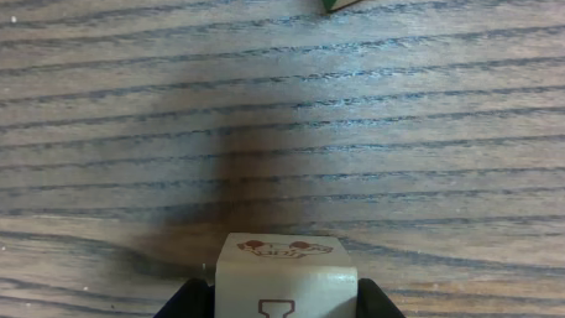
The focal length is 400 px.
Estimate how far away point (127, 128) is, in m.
0.112
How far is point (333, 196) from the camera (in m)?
0.114
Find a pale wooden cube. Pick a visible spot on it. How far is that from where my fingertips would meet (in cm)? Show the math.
Where the fingertips would meet: pixel (266, 302), depth ≈ 9.5 cm
Pale wooden cube: pixel (287, 275), depth ≈ 8.3 cm
Ahead = object depth − fingertip depth = 8.3 − 9.5 = -1.2 cm
Right of the fingertips ≈ 0.4 cm
Down from the fingertips ≈ -1.0 cm
Total distance = √(ahead² + right² + down²) = √((-1.2)² + 0.4² + (-1.0)²) = 1.6 cm
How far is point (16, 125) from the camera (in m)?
0.112
